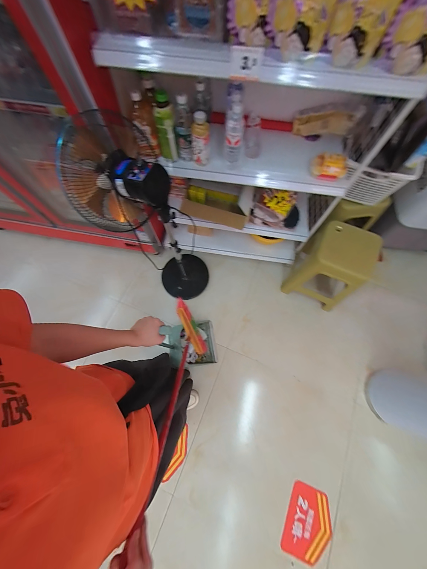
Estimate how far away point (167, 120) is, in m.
0.770
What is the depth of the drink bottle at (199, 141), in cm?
80.2
